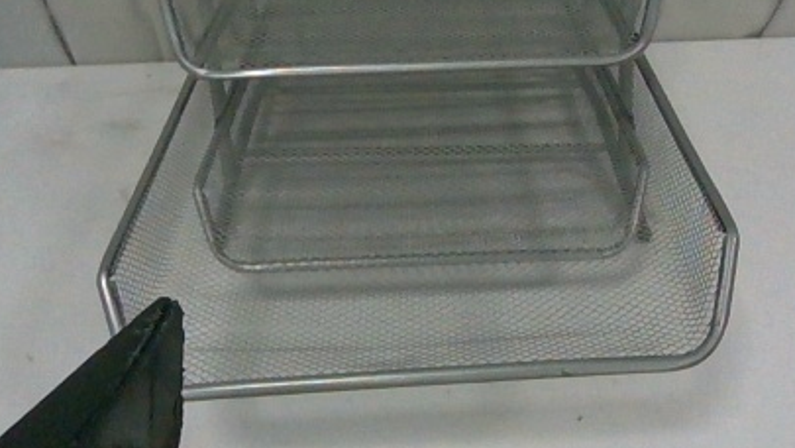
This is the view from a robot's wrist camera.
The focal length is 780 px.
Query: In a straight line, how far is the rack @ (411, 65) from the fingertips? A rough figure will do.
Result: 0.30 m.
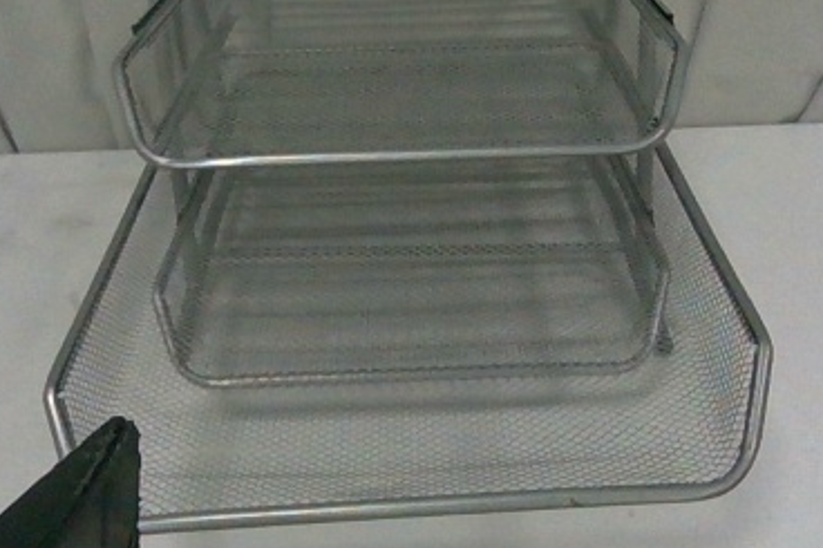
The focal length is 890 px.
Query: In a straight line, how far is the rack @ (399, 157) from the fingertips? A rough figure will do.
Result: 0.30 m.
